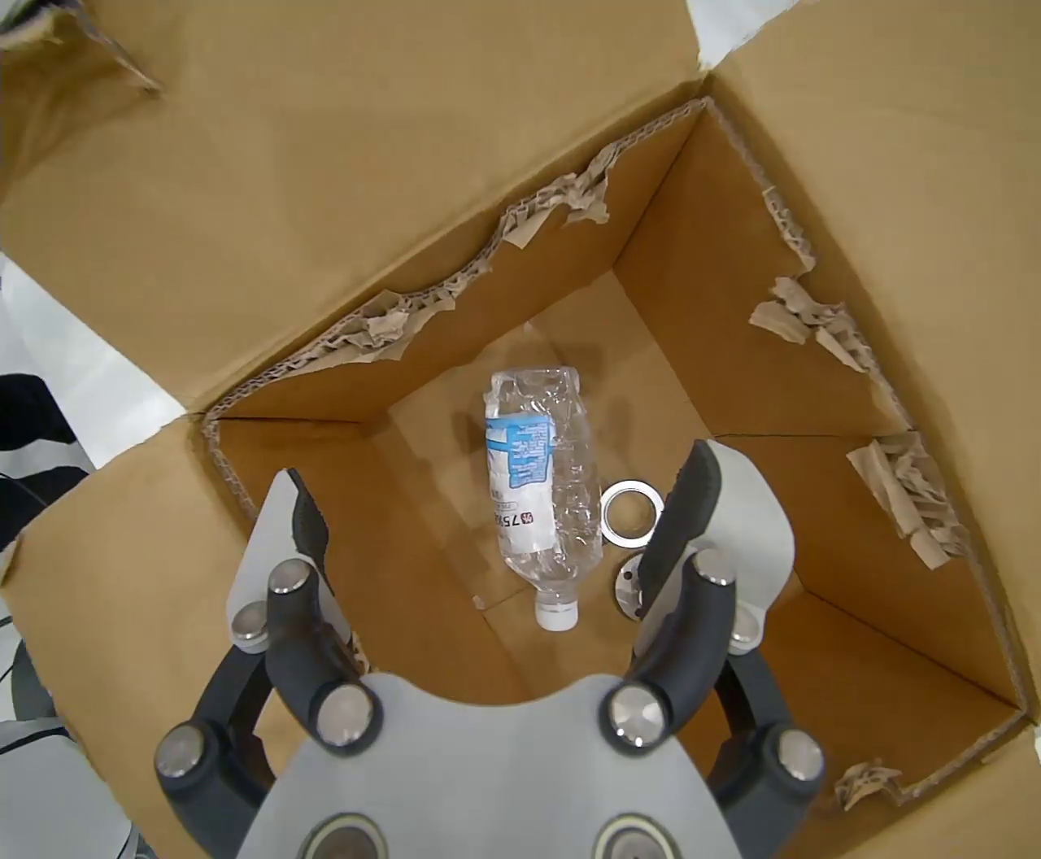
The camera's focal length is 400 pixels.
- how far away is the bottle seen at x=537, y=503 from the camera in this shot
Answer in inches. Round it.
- 10 in.
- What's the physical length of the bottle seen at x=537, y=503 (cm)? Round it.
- 18 cm.
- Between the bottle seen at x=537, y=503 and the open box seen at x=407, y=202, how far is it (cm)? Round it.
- 18 cm.
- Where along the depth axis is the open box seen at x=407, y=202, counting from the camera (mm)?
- 131 mm.
